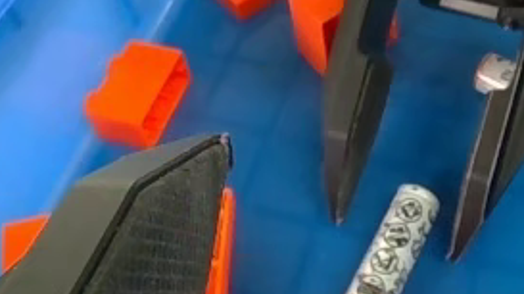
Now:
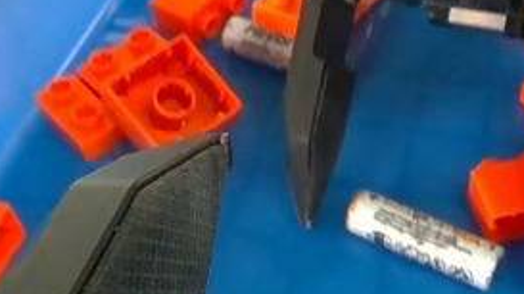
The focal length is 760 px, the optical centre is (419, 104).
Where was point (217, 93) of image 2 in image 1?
out of view
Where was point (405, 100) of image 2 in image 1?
out of view
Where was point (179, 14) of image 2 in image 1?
out of view
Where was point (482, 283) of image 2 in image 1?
out of view
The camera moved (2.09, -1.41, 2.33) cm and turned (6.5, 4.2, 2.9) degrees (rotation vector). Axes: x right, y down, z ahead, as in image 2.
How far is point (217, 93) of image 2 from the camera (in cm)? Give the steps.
Same point in image 1: out of view, so can't triangulate
Depth by eye: about 23.1 cm
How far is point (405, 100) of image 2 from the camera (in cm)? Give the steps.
Same point in image 1: out of view, so can't triangulate
Depth by eye: about 25.5 cm
